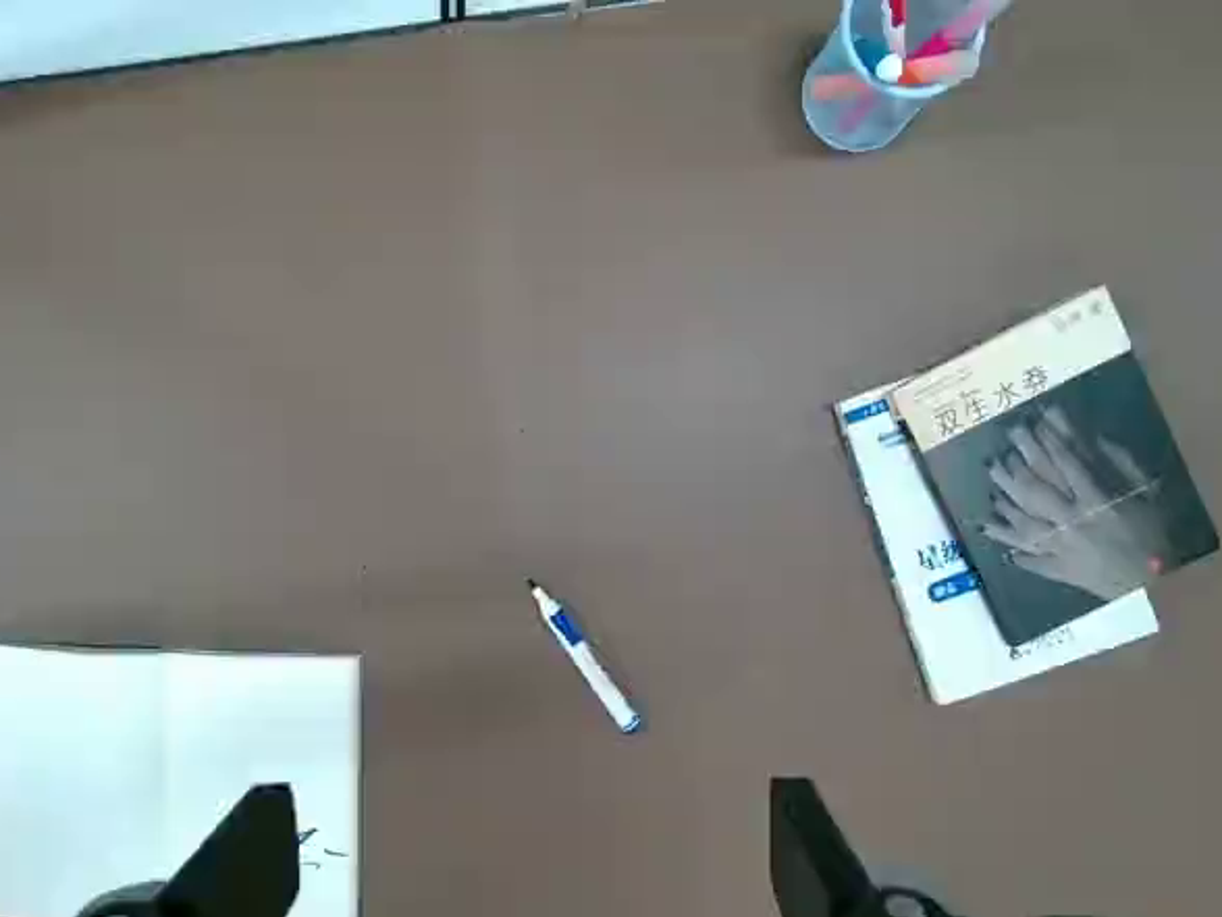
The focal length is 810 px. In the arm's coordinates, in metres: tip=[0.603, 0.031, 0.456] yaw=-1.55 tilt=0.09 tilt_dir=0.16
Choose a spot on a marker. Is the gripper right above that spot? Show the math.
Marker: at (566, 633)
Where the gripper would land: (583, 559)
Gap right in the picture ≈ -0.013 m
Gap up in the picture ≈ -0.054 m
Picture right, in the arm's axes = (cos(yaw), sin(yaw)) = (cos(-1.55), sin(-1.55)) = (0.021, -1.000)
Picture up, in the arm's axes = (-sin(yaw), cos(yaw)) = (1.000, 0.021)
Move = gap right × picture right + gap up × picture up = -0.013 × (0.021, -1.000) + (-0.054) × (1.000, 0.021) = (-0.054, 0.012) m
Target = tip + move = (0.603, 0.031) + (-0.054, 0.012) = (0.549, 0.043) m
Distance to move = √((-0.054)² + 0.012²) = 0.055 m
Lined up (within 0.02 m)? 0.055 ≥ 0.02, so no
